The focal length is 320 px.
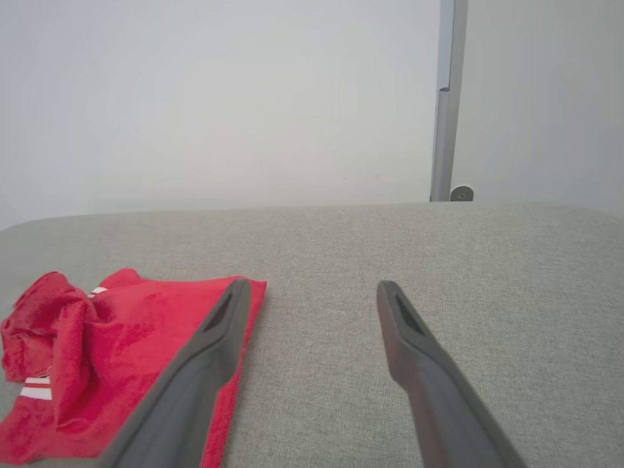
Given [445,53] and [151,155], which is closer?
[445,53]

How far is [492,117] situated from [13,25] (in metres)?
0.90

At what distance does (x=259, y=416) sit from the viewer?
0.23 metres

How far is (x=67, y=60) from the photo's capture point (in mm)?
598

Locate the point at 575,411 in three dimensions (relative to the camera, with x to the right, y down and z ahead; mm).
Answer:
(171, 116, 204)

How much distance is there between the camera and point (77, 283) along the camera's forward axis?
0.38m

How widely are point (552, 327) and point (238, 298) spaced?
274mm

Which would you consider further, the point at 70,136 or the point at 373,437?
the point at 70,136

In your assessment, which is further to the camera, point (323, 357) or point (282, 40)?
point (282, 40)

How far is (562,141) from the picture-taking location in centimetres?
56.9

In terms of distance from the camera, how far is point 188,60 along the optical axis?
57.1 cm

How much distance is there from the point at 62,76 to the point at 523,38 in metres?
0.84

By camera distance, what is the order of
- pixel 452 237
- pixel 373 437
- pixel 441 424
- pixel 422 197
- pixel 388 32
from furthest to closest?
1. pixel 422 197
2. pixel 388 32
3. pixel 452 237
4. pixel 373 437
5. pixel 441 424

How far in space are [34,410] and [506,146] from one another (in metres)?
0.74

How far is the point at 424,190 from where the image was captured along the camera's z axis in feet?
2.10

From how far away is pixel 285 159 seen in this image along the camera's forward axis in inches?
25.98

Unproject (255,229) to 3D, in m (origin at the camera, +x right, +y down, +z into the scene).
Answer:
(-0.077, -0.005, 0.434)

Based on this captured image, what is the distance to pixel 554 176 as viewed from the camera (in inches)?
23.83

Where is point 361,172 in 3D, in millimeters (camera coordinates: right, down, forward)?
(97, -123, 643)

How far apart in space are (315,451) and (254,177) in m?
0.57

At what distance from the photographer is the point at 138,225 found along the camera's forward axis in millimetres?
488

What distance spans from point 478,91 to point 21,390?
728 millimetres

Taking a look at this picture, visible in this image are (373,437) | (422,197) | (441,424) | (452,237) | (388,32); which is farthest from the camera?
(422,197)
